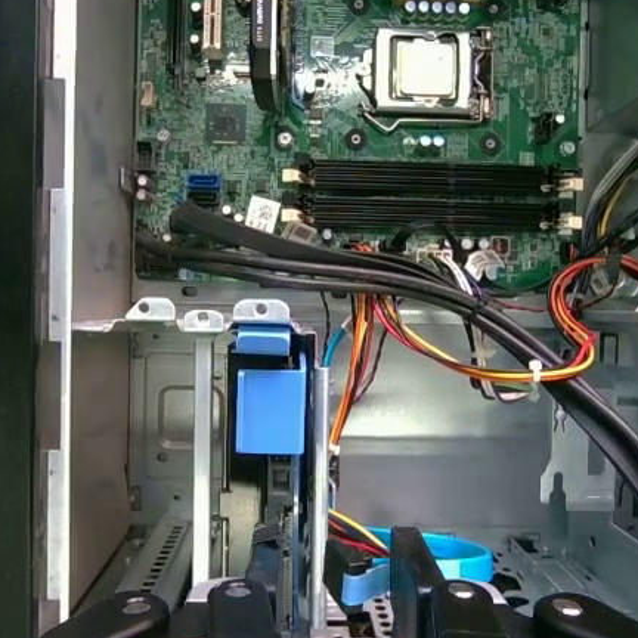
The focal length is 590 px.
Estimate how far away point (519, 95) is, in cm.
32.6
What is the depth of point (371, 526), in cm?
34.3
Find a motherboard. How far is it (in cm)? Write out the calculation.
Location: (331, 99)
Opposite edges: (137, 113), (577, 121)
Apparent span = √((577 − 137)² + (121 − 113)²) = 440 px
True span ≈ 24.6 cm
Depth = focal length × true span / apparent span = 590 × 24.6 / 440 = 33.0 cm
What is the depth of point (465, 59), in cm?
32.1
